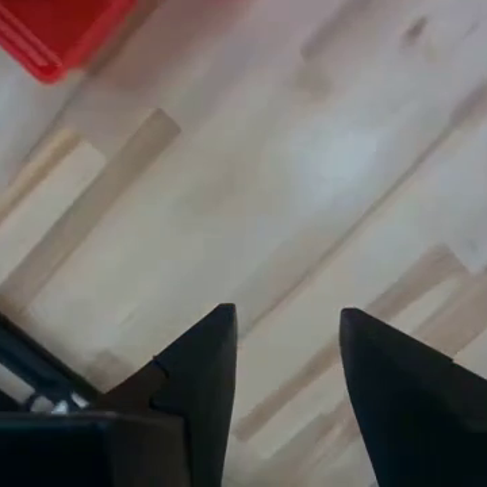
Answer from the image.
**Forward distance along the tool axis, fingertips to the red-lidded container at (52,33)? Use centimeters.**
22.8 centimeters

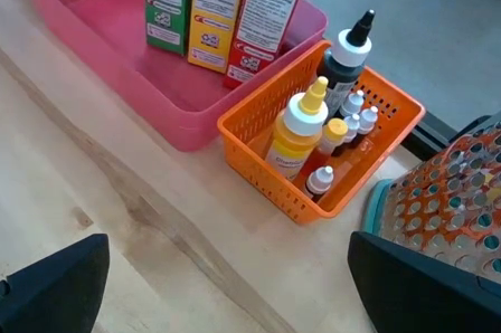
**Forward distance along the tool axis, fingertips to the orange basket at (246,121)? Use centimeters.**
21.4 centimeters

